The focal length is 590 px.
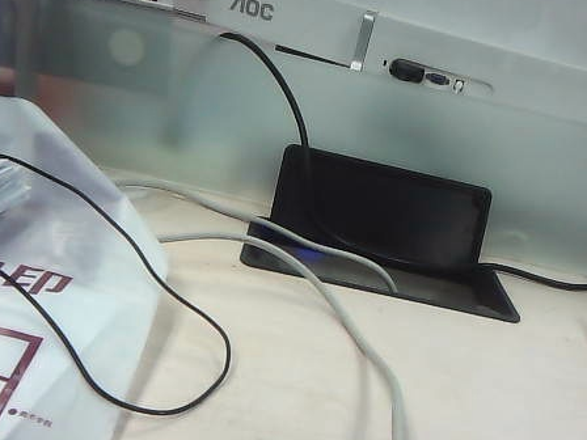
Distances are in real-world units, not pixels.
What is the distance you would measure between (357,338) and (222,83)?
30.8cm

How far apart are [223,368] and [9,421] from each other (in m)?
0.134

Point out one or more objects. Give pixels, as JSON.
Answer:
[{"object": "cable", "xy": [397, 410]}, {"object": "thin black wire", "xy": [228, 351]}]

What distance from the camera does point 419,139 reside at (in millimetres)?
626

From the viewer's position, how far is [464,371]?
1.458 feet

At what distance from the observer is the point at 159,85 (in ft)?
2.039

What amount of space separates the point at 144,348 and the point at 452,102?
15.58 inches

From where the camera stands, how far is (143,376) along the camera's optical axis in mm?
367

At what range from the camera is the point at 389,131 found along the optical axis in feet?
2.051

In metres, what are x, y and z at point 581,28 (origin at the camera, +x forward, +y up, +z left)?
(0.702, 0.226, -0.339)

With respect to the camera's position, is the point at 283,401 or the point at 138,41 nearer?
the point at 283,401

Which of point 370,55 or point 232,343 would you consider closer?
point 232,343

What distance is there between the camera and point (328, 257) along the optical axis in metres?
0.575

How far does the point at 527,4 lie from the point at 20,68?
22.12 inches

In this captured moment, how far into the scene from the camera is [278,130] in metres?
0.631

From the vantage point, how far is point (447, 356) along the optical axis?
459 millimetres

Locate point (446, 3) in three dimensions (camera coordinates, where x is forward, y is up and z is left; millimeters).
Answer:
(730, 263, -186)

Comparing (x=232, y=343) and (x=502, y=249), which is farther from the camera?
(x=502, y=249)
